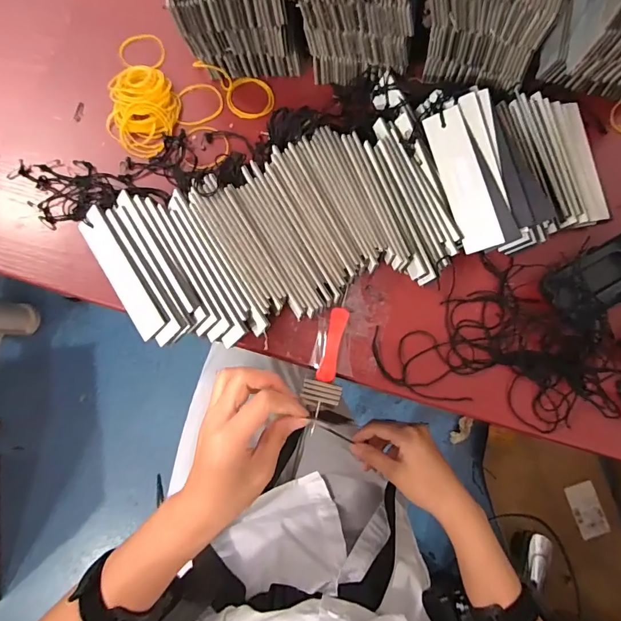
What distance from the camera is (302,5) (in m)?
0.309

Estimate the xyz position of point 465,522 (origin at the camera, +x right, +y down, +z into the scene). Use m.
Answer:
(0.148, 0.201, 0.383)

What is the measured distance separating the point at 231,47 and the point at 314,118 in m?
0.102

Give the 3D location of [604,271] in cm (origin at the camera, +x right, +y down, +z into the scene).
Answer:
(27.5, -3.7, 35.8)

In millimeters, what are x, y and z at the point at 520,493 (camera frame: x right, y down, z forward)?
(553, 478, 1049)

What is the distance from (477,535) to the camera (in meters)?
0.378

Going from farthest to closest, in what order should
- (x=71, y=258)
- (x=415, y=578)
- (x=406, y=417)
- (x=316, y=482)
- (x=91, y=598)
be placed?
(x=406, y=417), (x=316, y=482), (x=415, y=578), (x=71, y=258), (x=91, y=598)

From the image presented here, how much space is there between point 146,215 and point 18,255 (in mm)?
126

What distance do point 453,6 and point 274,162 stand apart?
0.632ft

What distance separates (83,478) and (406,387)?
1.074 m

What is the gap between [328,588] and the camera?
0.417m

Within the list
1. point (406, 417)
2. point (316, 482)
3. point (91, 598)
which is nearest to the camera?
point (91, 598)

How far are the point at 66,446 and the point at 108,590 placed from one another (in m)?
0.943

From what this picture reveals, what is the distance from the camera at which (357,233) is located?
1.111 ft

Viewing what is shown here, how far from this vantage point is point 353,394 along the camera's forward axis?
107.9 centimetres

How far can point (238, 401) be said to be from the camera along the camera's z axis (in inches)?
12.33

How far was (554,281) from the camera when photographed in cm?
33.2

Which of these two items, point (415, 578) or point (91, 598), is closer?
point (91, 598)

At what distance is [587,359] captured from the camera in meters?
0.335

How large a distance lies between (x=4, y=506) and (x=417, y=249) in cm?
126.1

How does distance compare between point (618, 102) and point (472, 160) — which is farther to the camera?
point (618, 102)

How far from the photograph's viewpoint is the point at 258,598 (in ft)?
1.353

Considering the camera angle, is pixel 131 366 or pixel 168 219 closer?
pixel 168 219
